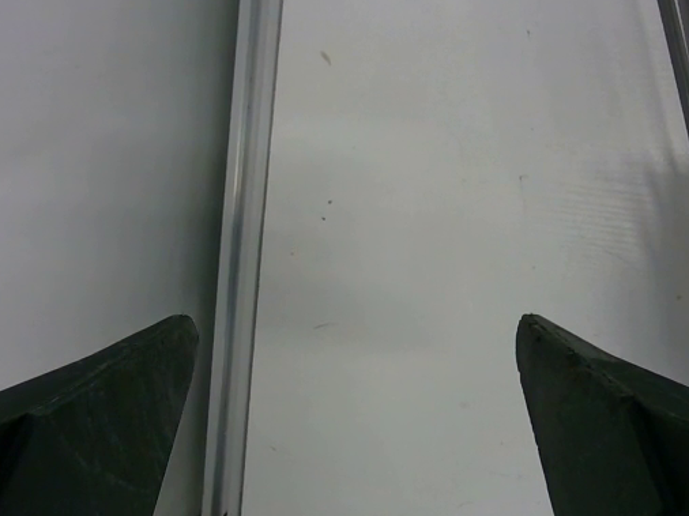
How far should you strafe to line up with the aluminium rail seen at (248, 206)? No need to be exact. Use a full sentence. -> To line the gripper up with the aluminium rail, it needs to move 9 cm to the left.
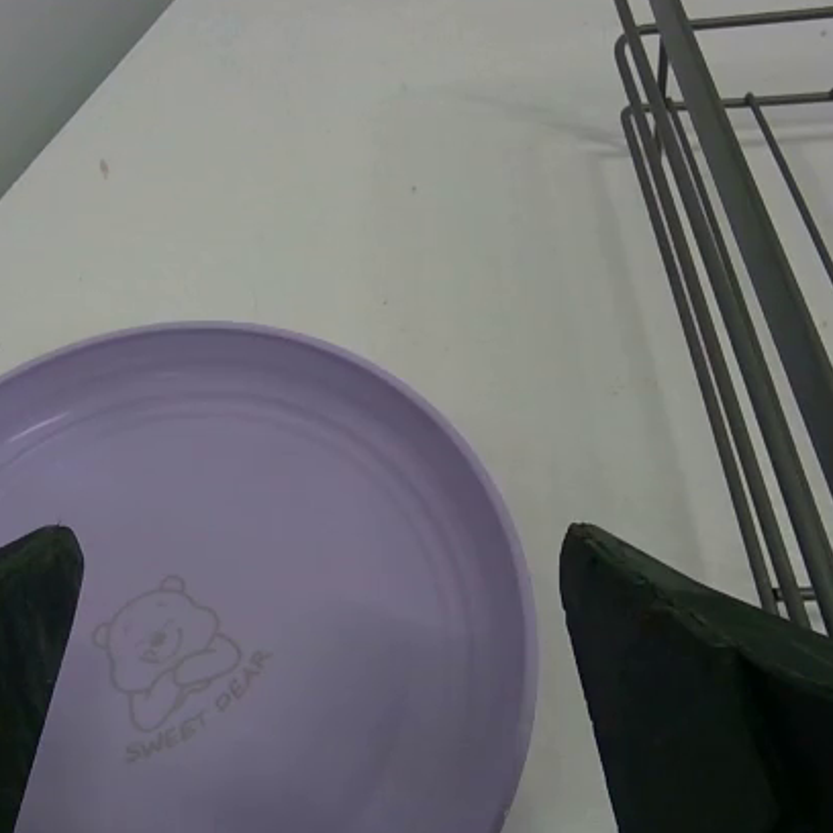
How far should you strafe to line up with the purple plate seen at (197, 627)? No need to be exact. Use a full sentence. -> To line the gripper up with the purple plate seen at (197, 627), it needs to move 4 cm to the left.
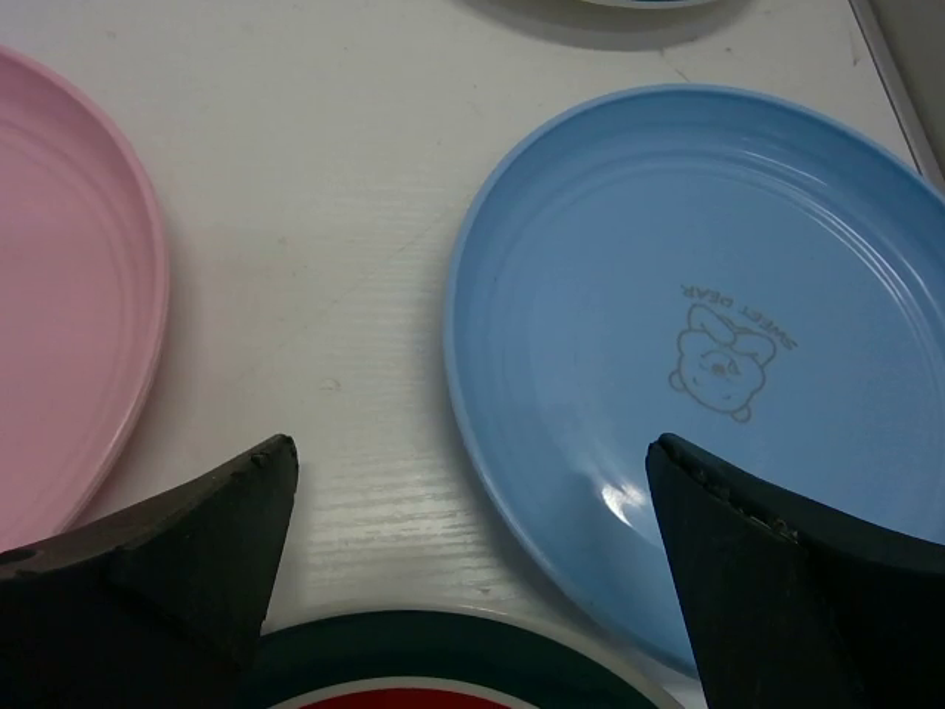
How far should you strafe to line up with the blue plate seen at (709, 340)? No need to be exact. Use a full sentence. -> To line the gripper up with the blue plate seen at (709, 340), it needs to move 9 cm to the right.
